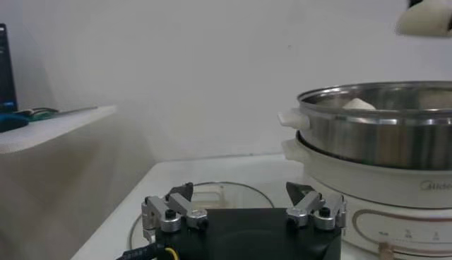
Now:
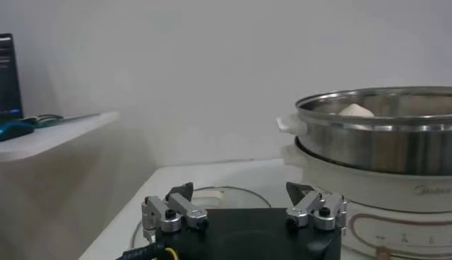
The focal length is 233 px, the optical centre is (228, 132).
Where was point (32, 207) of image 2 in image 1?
[29, 201]
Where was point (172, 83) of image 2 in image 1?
[171, 76]
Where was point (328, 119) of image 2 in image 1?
[331, 112]
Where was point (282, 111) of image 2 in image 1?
[284, 106]
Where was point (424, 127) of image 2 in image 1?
[430, 121]
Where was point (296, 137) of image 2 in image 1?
[298, 131]
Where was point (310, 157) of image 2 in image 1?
[312, 152]
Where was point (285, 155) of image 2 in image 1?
[286, 150]
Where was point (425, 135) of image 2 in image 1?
[431, 128]
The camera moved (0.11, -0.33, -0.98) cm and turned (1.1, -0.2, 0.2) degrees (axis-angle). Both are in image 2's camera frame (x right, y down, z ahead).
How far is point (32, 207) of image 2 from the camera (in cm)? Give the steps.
In image 1: (29, 201)
Lens distortion: small
Corrected for the turn = (29, 201) rotated by (-1.1, 0.2, -0.2) degrees = (29, 206)
Shift in x = 29 - 32 = -3 px, too small to triangulate
Depth ≈ 83.8 cm
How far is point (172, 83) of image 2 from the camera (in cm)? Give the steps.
In image 1: (171, 76)
Lens distortion: small
Corrected for the turn = (171, 76) rotated by (-1.1, 0.2, -0.2) degrees = (172, 81)
Shift in y = 81 - 83 = -2 px, too small to triangulate
Depth ≈ 70.5 cm
